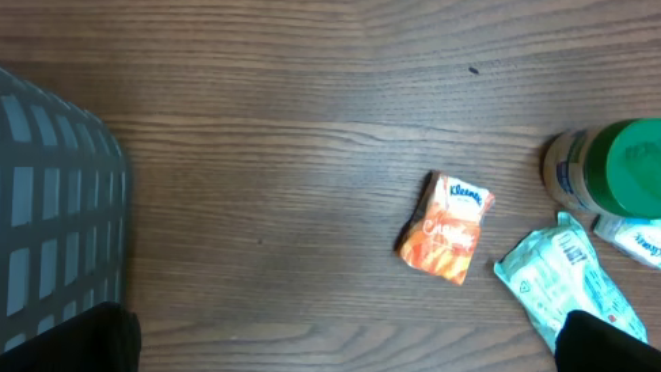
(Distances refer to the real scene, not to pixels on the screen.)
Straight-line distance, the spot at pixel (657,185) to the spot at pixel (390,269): 194 millimetres.
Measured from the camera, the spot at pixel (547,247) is 339 millimetres away.
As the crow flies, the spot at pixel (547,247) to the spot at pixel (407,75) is 175 millimetres.
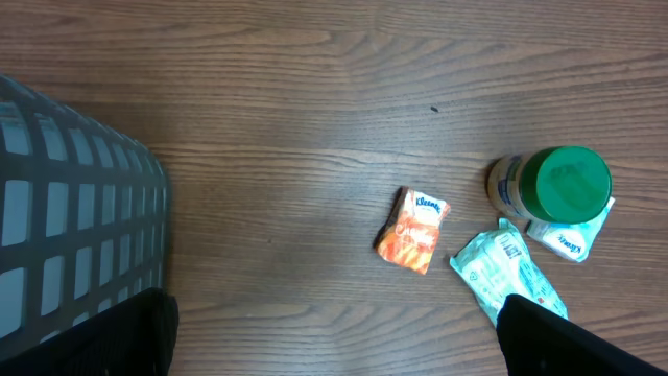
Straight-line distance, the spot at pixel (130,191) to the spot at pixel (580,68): 453 millimetres.
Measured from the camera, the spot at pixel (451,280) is 360 millimetres away.
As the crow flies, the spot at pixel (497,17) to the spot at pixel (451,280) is 285 millimetres.
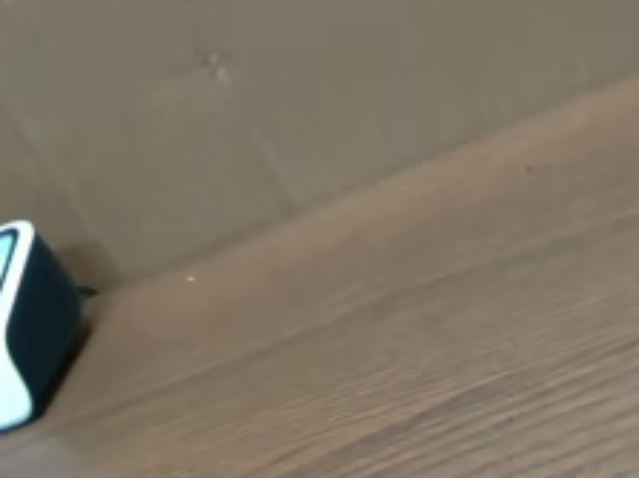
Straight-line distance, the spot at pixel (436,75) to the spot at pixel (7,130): 302 millimetres.
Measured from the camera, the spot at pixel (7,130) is 656 millimetres away.
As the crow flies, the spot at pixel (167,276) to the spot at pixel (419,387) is 299 millimetres.
